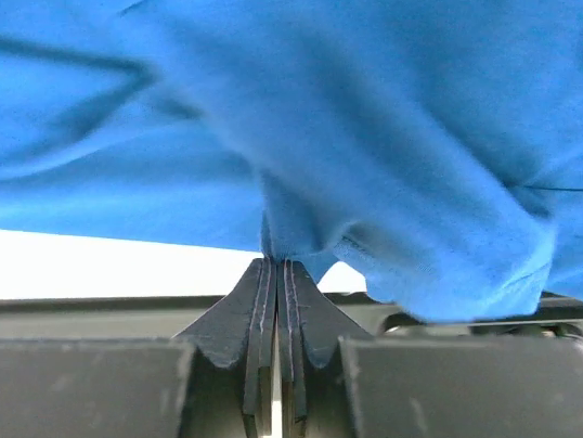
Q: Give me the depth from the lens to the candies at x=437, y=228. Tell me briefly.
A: I can't spot any candies.
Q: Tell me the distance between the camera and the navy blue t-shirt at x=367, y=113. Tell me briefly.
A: It's 14.1cm away.
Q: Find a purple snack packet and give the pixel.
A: I'd need a view that shows the purple snack packet, and this one doesn't.
